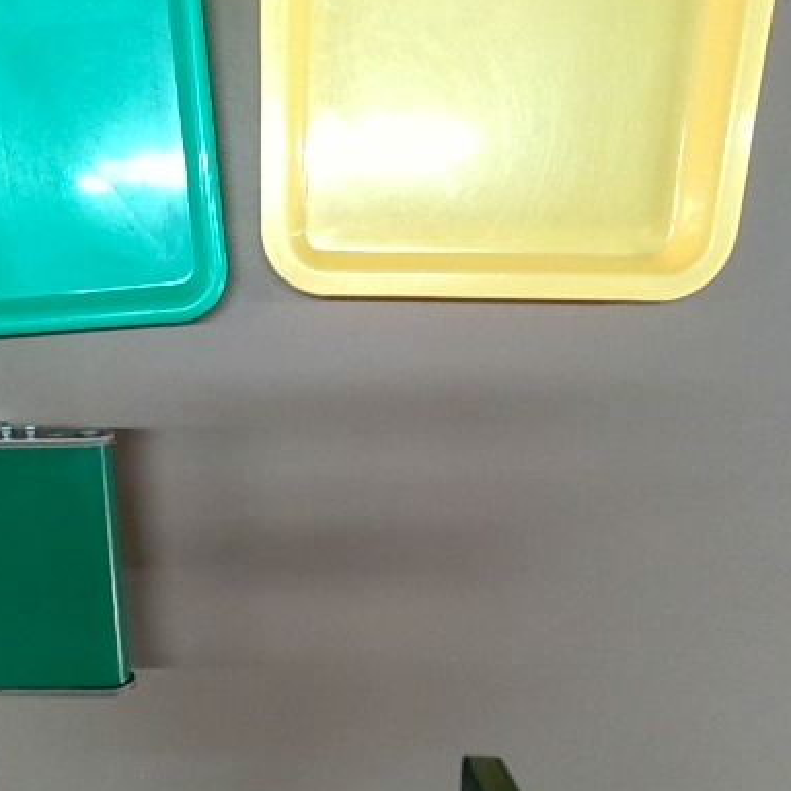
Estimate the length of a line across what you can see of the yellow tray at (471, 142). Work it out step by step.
True size ≈ 26.4 cm
Edges: (264, 144), (748, 144)
Size in the image = 748 − 264 = 484 px
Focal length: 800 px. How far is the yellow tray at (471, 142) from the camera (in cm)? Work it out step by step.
Depth = focal length × true size ÷ size in the image = 800 × 26.4 ÷ 484 = 43.6 cm
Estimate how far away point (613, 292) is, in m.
0.45
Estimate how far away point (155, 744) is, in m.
0.57
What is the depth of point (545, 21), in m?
0.44
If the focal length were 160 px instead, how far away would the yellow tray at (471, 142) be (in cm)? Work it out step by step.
Depth = focal length × true size ÷ size in the image = 160 × 26.4 ÷ 484 = 8.7 cm
